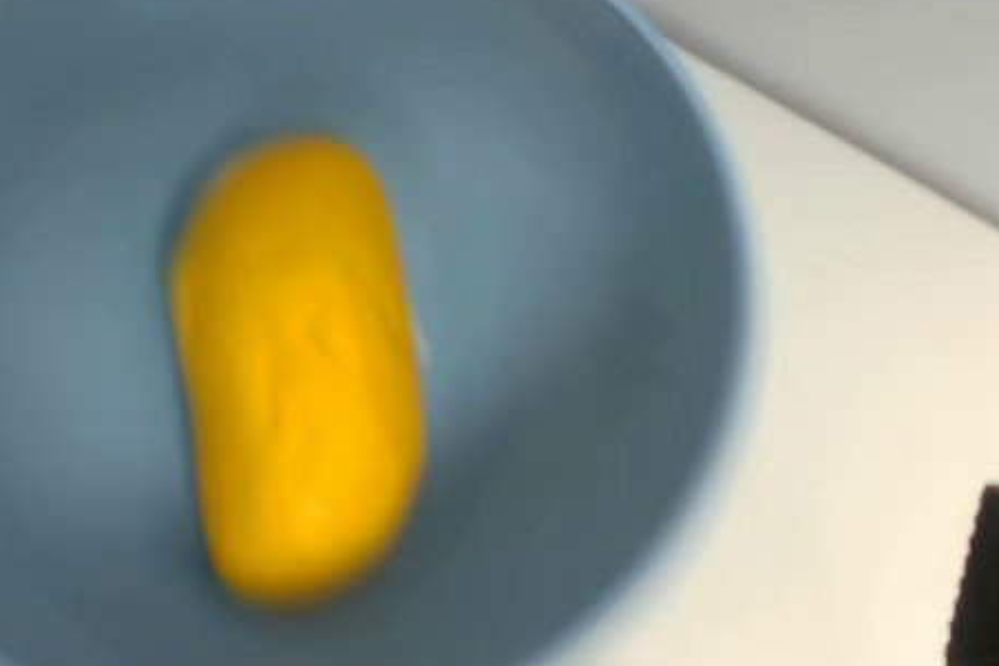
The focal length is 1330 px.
- the mango, width
A. 1.6 inches
B. 2.2 inches
C. 1.1 inches
- B.
- What's the range from the camera to the mango?
A. 25.2 inches
B. 12.5 inches
- B.
